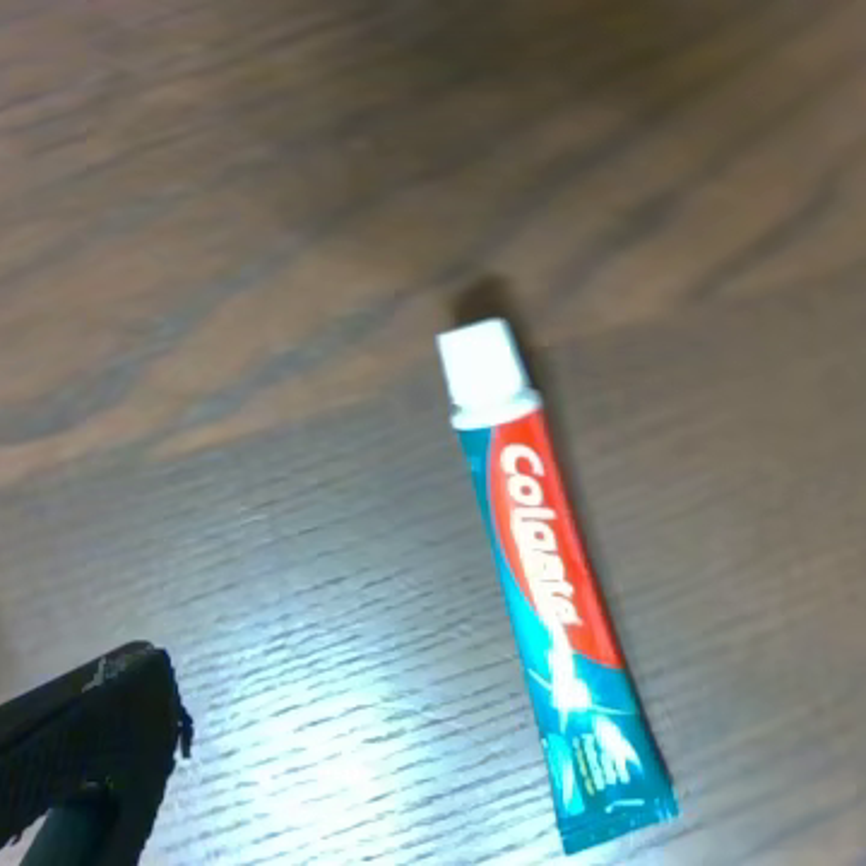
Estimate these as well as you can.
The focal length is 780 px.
Input: Gripper-frame vertical error to the toothpaste, in centimeters?
Output: 10.2 down
Input: Left/right offset of the toothpaste with respect to the end effector, in centimeters?
Output: 1.8 right
